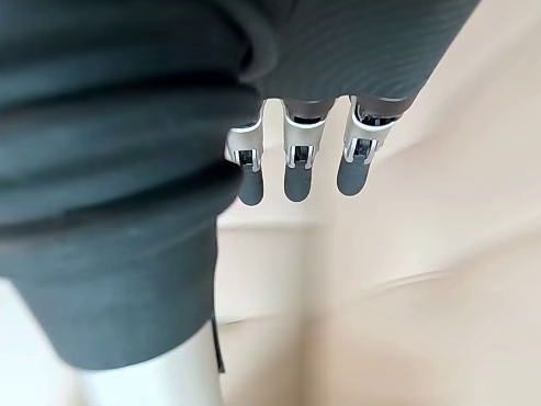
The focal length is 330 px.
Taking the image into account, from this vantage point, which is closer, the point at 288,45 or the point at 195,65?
the point at 195,65

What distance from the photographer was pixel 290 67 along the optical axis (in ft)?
0.260

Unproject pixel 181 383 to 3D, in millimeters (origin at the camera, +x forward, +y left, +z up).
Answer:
(69, 19, -38)

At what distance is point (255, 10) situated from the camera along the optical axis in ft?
0.172

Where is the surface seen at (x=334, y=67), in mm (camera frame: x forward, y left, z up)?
(80, -15, 32)

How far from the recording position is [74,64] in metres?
0.042

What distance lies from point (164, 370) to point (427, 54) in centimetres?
9.2

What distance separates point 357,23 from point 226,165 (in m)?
0.038

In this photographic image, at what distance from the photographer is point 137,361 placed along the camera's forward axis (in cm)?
6.6

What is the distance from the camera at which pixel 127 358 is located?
2.56 inches

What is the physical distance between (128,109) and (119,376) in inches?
2.08

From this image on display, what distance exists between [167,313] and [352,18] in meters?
0.068

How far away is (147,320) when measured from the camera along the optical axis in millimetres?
63

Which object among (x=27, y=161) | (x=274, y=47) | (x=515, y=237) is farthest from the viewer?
(x=515, y=237)

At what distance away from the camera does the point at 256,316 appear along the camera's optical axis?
2.234 feet

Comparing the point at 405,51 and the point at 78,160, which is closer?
the point at 78,160

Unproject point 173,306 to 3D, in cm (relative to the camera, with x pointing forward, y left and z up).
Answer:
(6.5, 1.9, -2.1)

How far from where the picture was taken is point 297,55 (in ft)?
0.244

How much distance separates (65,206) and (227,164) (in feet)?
0.092

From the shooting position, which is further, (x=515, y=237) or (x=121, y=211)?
(x=515, y=237)

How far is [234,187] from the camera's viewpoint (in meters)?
0.065

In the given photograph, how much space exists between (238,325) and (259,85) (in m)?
0.651

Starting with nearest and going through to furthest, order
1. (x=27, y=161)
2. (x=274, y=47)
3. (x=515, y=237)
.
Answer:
(x=27, y=161) < (x=274, y=47) < (x=515, y=237)
